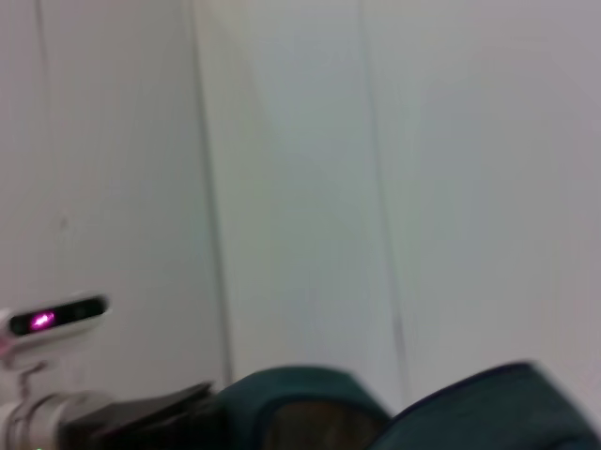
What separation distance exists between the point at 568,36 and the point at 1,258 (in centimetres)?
128.2

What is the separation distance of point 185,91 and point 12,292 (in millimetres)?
647

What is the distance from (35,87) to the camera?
138.5 centimetres

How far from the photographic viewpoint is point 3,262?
1.344 m

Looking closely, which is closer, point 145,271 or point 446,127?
point 446,127

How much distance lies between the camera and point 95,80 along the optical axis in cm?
142.7

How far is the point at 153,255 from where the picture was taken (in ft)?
4.748

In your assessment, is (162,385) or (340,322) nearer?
(340,322)

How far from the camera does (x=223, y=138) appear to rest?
1.365m

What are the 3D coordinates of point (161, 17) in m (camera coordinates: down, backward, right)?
(-0.542, -1.476, -0.375)

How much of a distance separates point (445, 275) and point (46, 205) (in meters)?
1.049

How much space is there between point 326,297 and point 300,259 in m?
0.108

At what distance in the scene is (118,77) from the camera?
1.443 metres

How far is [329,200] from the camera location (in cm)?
93.4

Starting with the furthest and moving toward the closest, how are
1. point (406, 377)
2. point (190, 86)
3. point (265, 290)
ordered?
point (190, 86)
point (265, 290)
point (406, 377)

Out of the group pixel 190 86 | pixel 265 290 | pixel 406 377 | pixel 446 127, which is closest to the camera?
pixel 446 127

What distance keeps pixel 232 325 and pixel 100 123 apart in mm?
606

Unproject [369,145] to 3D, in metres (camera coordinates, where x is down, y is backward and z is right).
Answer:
(-0.117, -0.813, 0.090)

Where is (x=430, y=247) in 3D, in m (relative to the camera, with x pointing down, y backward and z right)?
(0.025, -0.726, 0.158)

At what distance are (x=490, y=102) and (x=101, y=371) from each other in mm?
1159

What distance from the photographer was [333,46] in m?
0.864

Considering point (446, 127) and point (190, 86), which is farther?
point (190, 86)

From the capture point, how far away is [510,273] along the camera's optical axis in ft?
2.039
